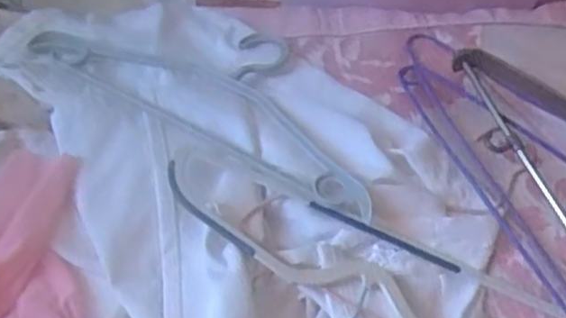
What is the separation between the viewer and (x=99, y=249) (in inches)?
23.68

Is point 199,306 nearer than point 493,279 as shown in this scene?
Yes

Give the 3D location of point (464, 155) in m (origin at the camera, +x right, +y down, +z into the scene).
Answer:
(0.181, -0.004, 0.685)

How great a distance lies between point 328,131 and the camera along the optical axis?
681 millimetres

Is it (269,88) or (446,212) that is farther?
(269,88)

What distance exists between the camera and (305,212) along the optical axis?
2.061 feet

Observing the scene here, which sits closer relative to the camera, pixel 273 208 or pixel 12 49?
pixel 273 208

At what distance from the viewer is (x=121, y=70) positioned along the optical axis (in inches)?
28.35

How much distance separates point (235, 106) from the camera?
697 mm

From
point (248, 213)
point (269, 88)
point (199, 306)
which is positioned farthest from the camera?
point (269, 88)

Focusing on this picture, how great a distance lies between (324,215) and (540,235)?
205 mm

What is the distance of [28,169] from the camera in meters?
0.63

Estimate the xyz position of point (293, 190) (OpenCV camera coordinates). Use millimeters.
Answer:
(10, 29, 631)

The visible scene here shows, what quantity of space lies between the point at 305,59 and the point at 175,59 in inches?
5.56

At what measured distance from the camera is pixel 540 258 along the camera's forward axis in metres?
0.63

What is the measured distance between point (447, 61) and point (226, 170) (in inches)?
10.98

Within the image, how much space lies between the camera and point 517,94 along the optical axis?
2.365 ft

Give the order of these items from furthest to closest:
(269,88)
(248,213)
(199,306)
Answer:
(269,88)
(248,213)
(199,306)

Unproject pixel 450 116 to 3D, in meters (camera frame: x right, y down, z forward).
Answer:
(0.173, -0.044, 0.712)

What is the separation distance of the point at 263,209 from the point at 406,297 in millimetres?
150

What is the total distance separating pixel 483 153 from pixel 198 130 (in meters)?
0.29

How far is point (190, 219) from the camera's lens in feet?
1.99

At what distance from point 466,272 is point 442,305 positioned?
0.130 ft
